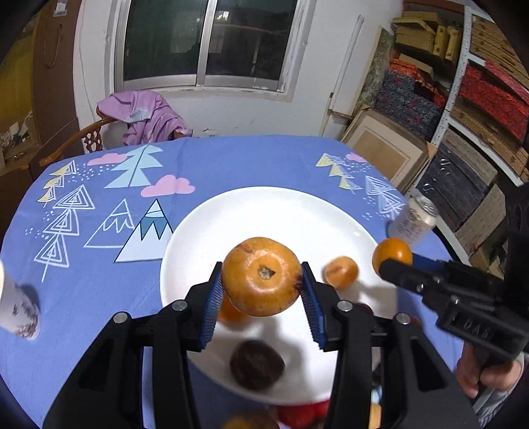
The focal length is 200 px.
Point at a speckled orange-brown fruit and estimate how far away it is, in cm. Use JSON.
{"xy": [261, 271], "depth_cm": 9.7}
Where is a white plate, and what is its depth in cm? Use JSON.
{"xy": [307, 224], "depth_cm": 27.2}
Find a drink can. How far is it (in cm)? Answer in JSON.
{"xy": [414, 222], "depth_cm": 24.8}
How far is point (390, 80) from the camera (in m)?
0.991
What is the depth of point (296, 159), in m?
0.421
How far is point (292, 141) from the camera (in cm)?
48.3
